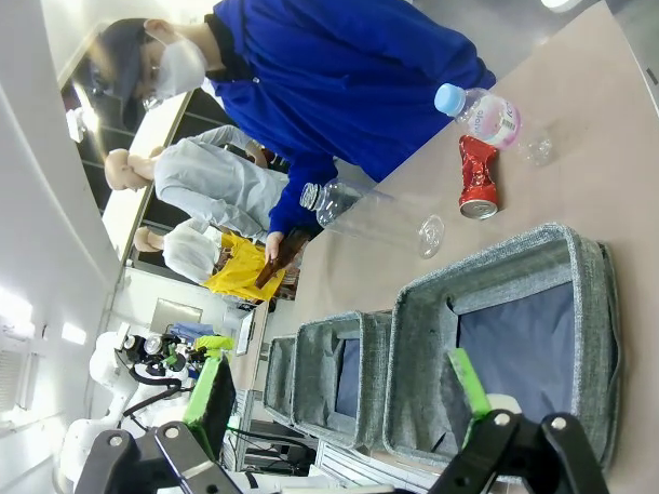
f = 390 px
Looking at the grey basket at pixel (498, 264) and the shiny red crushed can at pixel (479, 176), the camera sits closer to the grey basket.
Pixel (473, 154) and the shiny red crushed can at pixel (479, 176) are 43 mm apart.
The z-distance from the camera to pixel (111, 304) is 4983 mm.
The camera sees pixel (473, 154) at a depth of 526 mm.
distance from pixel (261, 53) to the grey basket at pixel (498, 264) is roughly 520 mm
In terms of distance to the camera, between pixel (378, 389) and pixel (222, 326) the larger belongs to pixel (222, 326).
